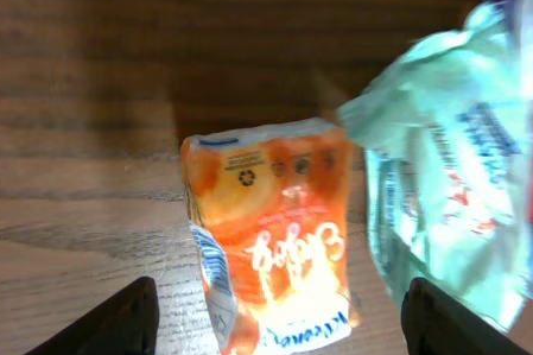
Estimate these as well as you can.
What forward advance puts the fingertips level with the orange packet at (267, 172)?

Roughly 2.7 centimeters ahead of the tips.

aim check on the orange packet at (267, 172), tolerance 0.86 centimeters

No.

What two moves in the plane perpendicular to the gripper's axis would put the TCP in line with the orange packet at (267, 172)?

Go 0.3 centimeters left and 2.1 centimeters up.

